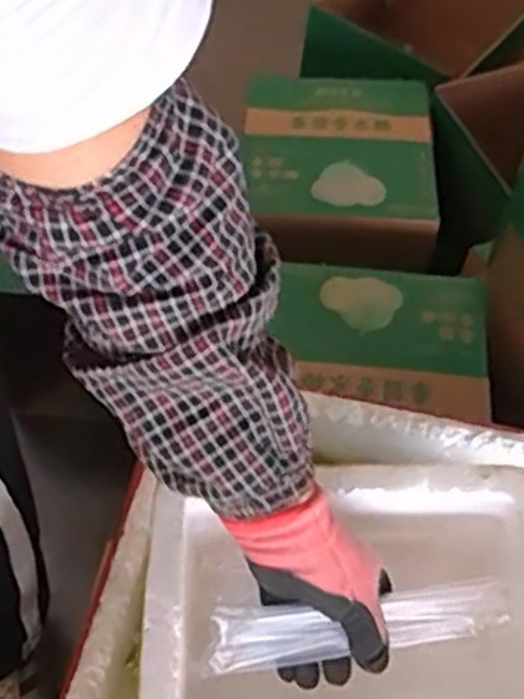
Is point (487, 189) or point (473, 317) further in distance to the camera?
point (487, 189)

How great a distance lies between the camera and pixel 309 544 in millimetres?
502

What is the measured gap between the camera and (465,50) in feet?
4.91

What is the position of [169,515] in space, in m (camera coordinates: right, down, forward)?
(-0.061, 0.109, 0.566)

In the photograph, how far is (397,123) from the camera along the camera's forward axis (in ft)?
4.15

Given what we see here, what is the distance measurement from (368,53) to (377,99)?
12.9 cm

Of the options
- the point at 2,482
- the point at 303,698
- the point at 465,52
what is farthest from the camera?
the point at 465,52

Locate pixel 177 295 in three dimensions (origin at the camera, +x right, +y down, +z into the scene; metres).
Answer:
(-0.040, -0.026, 0.413)

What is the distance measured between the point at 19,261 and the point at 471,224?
88.3 cm

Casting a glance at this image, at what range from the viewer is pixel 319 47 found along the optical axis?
142.2 cm

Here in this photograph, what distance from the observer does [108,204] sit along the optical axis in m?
0.36

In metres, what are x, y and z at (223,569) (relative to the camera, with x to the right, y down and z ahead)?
(-0.028, 0.160, 0.625)

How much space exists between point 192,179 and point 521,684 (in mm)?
420

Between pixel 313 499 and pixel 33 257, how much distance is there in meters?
0.21

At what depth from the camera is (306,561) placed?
0.50 metres

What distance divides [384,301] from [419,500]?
519 millimetres

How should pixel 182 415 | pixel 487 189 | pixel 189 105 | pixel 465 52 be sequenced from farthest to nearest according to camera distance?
pixel 465 52, pixel 487 189, pixel 182 415, pixel 189 105

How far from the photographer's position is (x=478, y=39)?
4.874ft

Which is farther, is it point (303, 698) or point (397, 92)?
point (397, 92)

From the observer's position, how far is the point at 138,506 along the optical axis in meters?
0.73

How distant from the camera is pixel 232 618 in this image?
554mm

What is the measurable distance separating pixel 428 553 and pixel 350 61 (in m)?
0.95

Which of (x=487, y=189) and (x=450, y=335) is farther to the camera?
(x=487, y=189)
